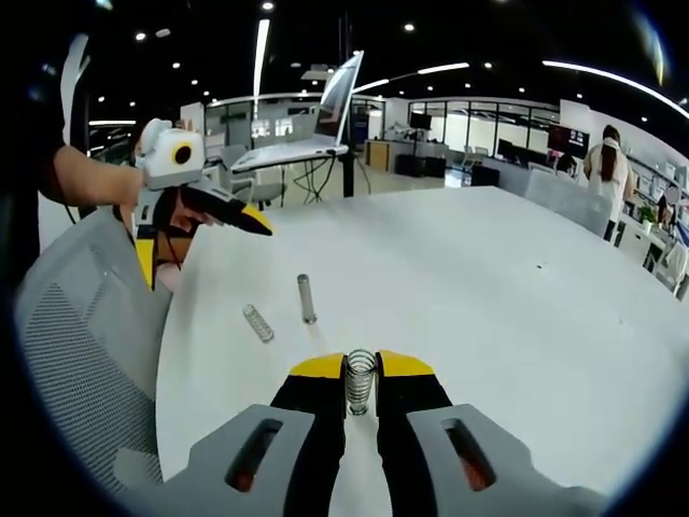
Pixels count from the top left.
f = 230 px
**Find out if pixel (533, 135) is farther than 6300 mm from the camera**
No

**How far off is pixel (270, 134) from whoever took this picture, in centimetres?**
It's roughly 483.0 cm from the lens.

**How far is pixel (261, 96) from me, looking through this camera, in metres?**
It's 4.387 m away.

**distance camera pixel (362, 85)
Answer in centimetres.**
That's 475.6 cm.

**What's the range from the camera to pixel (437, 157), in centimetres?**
I'd estimate 472.6 cm.

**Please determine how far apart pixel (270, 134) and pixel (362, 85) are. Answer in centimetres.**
Estimated: 267.0 cm.

